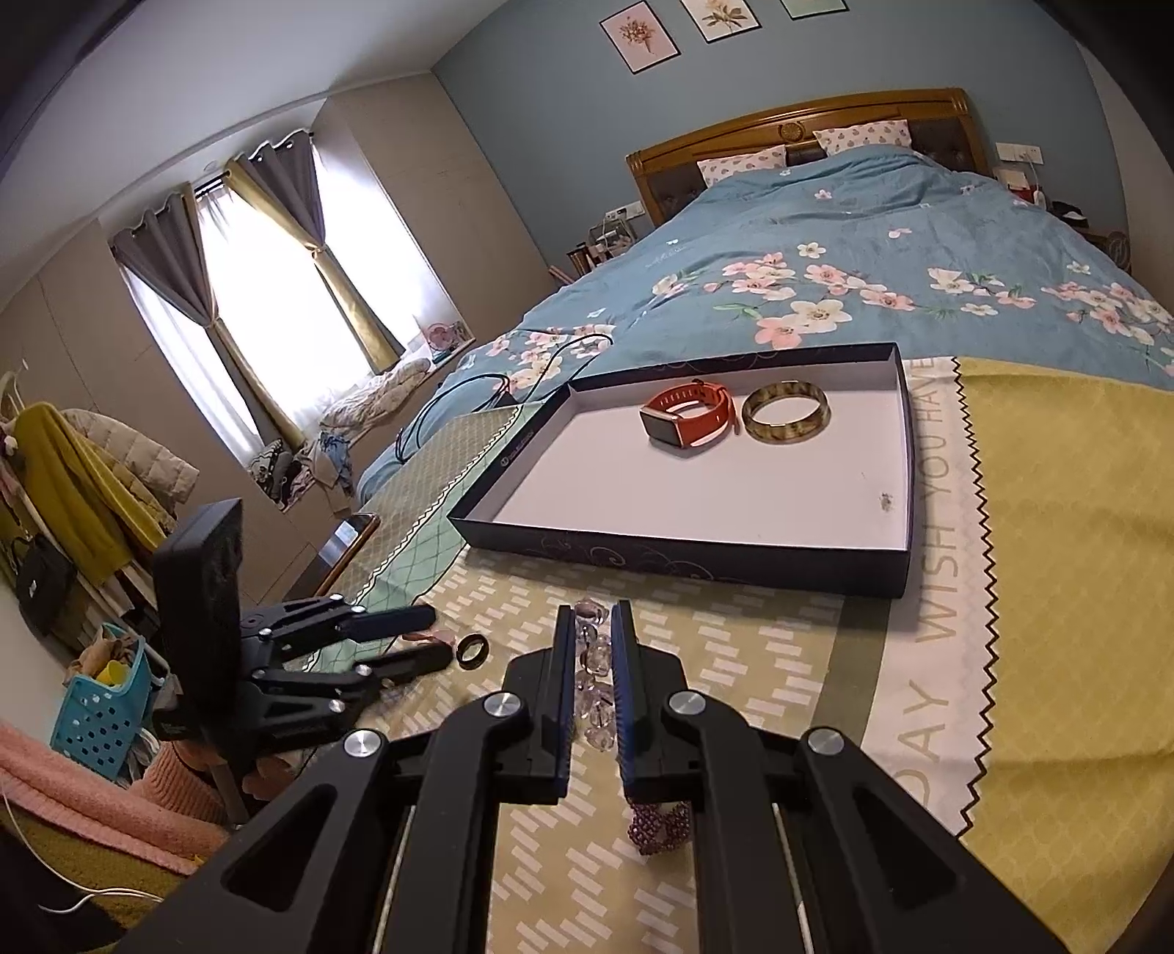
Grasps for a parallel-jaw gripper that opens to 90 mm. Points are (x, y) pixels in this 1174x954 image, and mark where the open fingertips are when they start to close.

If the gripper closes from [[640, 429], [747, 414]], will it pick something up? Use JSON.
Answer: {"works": true}

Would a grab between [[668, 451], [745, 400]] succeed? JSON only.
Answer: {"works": true}

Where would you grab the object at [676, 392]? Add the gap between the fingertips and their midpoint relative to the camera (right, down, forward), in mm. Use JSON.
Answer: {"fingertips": [[634, 438], [743, 398]], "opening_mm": 88, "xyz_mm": [74, -67, 325]}

